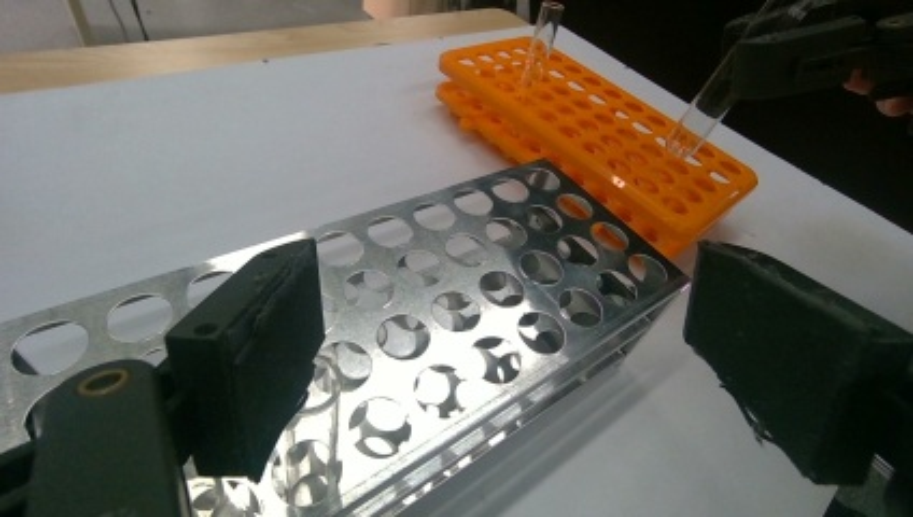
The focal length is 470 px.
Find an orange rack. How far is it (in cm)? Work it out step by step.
Pixel: (571, 121)
Opposite edges: (449, 51), (718, 218)
Apparent size = √((718 − 449)² + (218 − 51)²) = 317 px
True size ≈ 24.4 cm
Depth = focal length × true size ÷ apparent size = 470 × 24.4 ÷ 317 = 36.2 cm
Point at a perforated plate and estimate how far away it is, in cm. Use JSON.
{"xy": [498, 289], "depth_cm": 18.7}
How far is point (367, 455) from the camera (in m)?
0.135
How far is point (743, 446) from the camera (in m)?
0.243
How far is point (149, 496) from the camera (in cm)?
4.5
